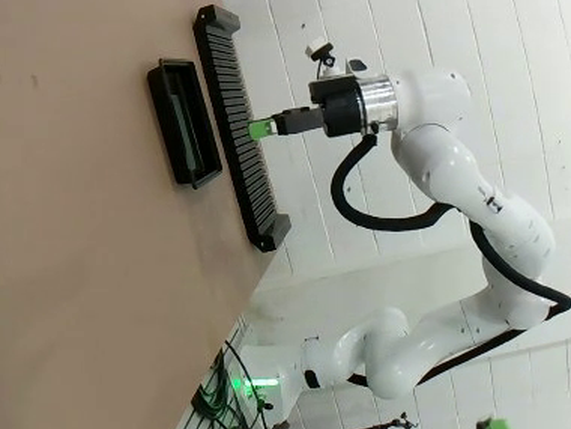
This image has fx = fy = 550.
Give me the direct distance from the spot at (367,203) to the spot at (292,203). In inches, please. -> About 12.4 in, straight-line.
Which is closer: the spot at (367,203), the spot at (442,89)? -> It's the spot at (442,89).
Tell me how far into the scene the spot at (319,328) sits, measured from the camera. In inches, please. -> Maybe 89.8 in.
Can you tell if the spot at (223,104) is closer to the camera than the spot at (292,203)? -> yes
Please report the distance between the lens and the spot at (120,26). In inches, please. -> I'd say 26.8 in.
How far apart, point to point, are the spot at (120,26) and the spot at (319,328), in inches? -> About 70.9 in.
